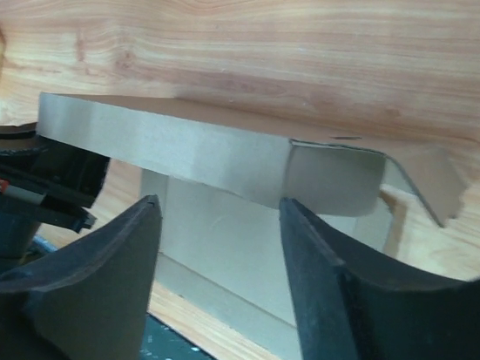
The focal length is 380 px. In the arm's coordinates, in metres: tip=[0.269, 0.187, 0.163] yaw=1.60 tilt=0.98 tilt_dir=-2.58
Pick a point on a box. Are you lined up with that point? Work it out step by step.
Box: pixel (226, 159)
Going straight down, the gripper lands at: (242, 196)
Gap right in the image ≈ -0.009 m
Gap up in the image ≈ 0.016 m
Image right, in the arm's axes = (cos(yaw), sin(yaw)) = (cos(1.60), sin(1.60)) = (-0.029, 1.000)
Image up, in the arm's axes = (-sin(yaw), cos(yaw)) = (-1.000, -0.029)
Move = gap right × image right + gap up × image up = -0.009 × (-0.029, 1.000) + 0.016 × (-1.000, -0.029) = (-0.016, -0.009) m
Target = tip + move = (0.269, 0.187) + (-0.016, -0.009) = (0.253, 0.178) m
Distance to move = √((-0.016)² + (-0.009)²) = 0.018 m
Lined up (within 0.02 m)? 0.018 < 0.02, so yes
